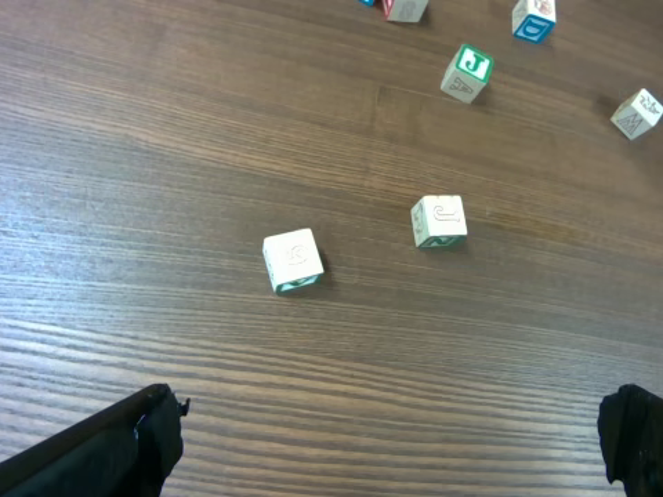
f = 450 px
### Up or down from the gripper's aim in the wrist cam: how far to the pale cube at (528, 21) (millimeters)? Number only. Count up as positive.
80

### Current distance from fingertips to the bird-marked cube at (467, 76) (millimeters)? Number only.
326

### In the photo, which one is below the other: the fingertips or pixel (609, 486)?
pixel (609, 486)

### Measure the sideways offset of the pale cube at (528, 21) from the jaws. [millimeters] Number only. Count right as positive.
120

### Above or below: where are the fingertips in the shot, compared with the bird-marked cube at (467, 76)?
below

